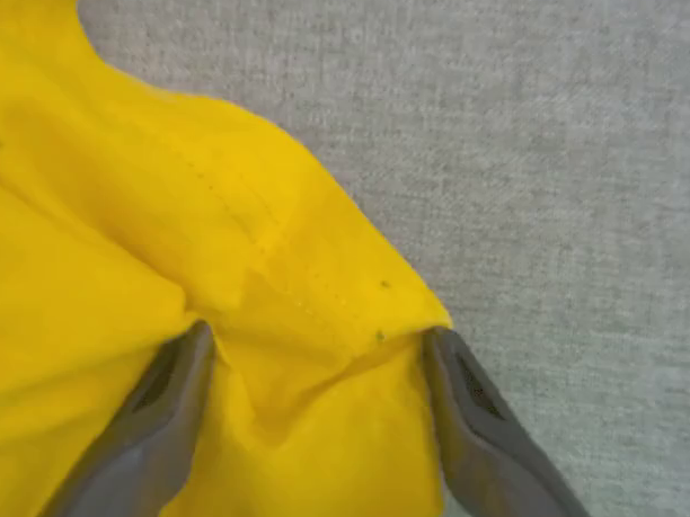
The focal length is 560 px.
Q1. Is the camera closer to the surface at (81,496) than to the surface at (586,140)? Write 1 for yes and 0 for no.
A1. 1

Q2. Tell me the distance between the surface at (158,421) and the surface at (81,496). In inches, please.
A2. 0.6 inches

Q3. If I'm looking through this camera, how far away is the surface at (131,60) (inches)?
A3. 3.7 inches

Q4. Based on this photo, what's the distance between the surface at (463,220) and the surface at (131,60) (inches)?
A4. 2.5 inches

